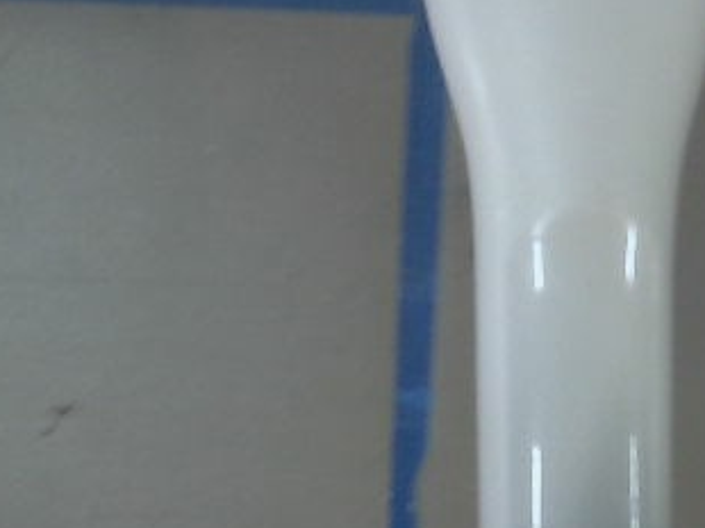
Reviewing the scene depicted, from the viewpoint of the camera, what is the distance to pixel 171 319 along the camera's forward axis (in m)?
0.281

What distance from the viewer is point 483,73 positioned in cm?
11.2

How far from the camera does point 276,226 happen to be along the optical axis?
27.1cm

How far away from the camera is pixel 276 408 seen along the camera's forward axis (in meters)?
0.288

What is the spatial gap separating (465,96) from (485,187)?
0.033 ft

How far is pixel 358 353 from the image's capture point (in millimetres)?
282

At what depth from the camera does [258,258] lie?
27.4cm

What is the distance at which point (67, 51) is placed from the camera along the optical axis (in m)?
0.259

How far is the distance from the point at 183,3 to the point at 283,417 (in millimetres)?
109

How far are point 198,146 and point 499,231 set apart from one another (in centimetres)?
16.2

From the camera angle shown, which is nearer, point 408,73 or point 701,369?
point 408,73

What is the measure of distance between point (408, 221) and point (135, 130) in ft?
0.226

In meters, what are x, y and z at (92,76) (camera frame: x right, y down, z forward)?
(-0.060, -0.044, 0.261)

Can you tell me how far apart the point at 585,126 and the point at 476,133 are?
0.013 metres

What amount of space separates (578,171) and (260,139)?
162mm

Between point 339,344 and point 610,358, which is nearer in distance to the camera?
point 610,358

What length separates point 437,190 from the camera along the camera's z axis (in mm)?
264

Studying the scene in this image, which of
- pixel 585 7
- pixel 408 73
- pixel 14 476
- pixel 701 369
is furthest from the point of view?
pixel 14 476

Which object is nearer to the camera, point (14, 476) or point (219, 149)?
point (219, 149)

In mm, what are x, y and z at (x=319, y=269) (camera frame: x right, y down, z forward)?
(-8, 2, 274)

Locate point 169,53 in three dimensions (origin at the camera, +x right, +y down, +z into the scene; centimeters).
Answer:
(-4.2, -4.9, 25.8)

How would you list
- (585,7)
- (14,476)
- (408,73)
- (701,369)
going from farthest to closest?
1. (14,476)
2. (701,369)
3. (408,73)
4. (585,7)

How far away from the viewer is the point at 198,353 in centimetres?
28.4
